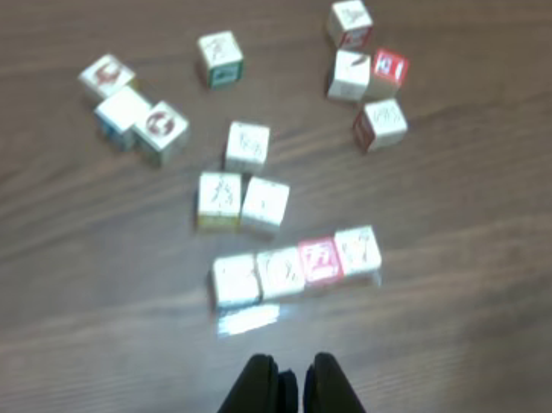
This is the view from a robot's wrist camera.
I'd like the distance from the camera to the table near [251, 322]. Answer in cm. It's roughly 35.9 centimetres from the lens.
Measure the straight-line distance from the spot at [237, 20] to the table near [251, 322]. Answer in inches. Looks like 11.0 inches.
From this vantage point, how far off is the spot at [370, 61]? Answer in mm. Its depth is about 470 millimetres.
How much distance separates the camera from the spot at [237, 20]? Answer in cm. 46.3 centimetres, roughly.
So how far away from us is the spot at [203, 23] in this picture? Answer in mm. Maybe 454 millimetres.
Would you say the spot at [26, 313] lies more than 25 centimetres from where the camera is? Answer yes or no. yes
